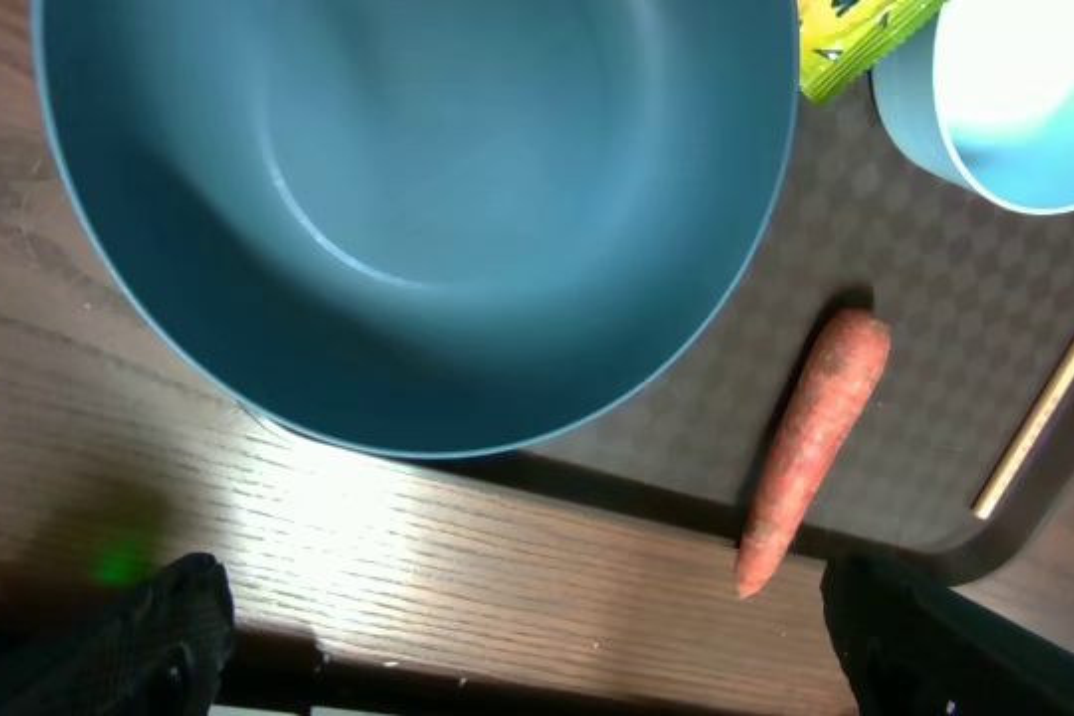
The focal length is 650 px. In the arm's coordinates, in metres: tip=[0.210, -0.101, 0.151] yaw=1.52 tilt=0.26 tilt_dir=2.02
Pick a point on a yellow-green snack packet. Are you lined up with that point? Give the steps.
Yellow-green snack packet: pixel (856, 30)
Spot straight below the gripper: (427, 321)
Error right in the image ≈ 0.136 m
Error up in the image ≈ 0.096 m
Image right, in the arm's axes = (cos(yaw), sin(yaw)) = (cos(1.52), sin(1.52)) = (0.051, 0.999)
Image up, in the arm's axes = (-sin(yaw), cos(yaw)) = (-0.999, 0.051)
Move = error right × image right + error up × image up = 0.136 × (0.051, 0.999) + 0.096 × (-0.999, 0.051) = (-0.089, 0.141) m
Target = tip + move = (0.210, -0.101) + (-0.089, 0.141) = (0.121, 0.040) m
Distance to move = √((-0.089)² + 0.141²) = 0.167 m
Lined up (within 0.02 m)? 0.167 ≥ 0.02, so no
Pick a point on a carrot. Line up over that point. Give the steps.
Carrot: pixel (846, 360)
Spot straight below the gripper: (427, 321)
Error right in the image ≈ 0.165 m
Error up in the image ≈ -0.022 m
Image right, in the arm's axes = (cos(yaw), sin(yaw)) = (cos(1.52), sin(1.52)) = (0.051, 0.999)
Image up, in the arm's axes = (-sin(yaw), cos(yaw)) = (-0.999, 0.051)
Move = error right × image right + error up × image up = 0.165 × (0.051, 0.999) + (-0.022) × (-0.999, 0.051) = (0.030, 0.164) m
Target = tip + move = (0.210, -0.101) + (0.030, 0.164) = (0.240, 0.063) m
Distance to move = √(0.030² + 0.164²) = 0.167 m
Lined up before the move (within 0.02 m)? 0.167 ≥ 0.02, so no
